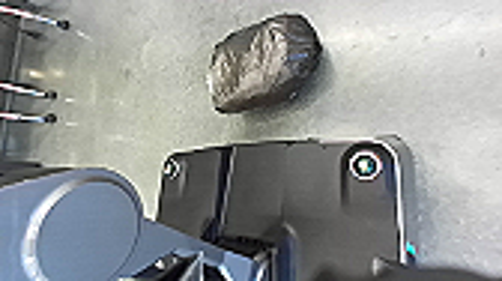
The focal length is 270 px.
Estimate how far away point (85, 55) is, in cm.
172.8
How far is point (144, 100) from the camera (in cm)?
134.9
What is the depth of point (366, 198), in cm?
50.0
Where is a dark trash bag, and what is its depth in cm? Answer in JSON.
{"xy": [267, 55], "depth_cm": 75.8}
